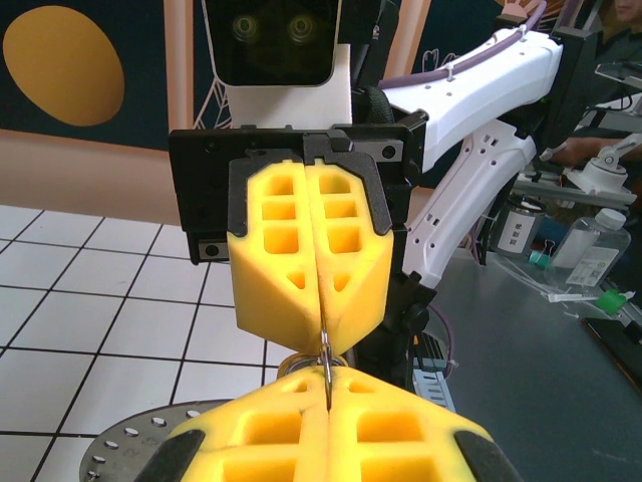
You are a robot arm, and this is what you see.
Estimate how far from the lens the point at 129,187 is. Measure in cm. Tell me briefly.
The point at 129,187 appears at a camera distance of 73.8 centimetres.
Estimate how far from the lens the point at 534,17 is. Measure in cm. Tell me briefly.
The point at 534,17 appears at a camera distance of 36.2 centimetres.
Estimate how far from the lens the point at 174,250 is. Measure in cm. Tell me briefly.
The point at 174,250 appears at a camera distance of 65.7 centimetres.
Estimate how far from the lens the point at 90,236 is. Measure in cm. Tell me briefly.
The point at 90,236 appears at a camera distance of 64.9 centimetres.
Estimate how far from the lens the point at 225,427 is. Measure in cm. Tell me briefly.
The point at 225,427 appears at a camera distance of 6.5 centimetres.
Estimate how far from the lens the point at 293,72 is. Measure in cm. Tell me briefly.
The point at 293,72 appears at a camera distance of 14.5 centimetres.
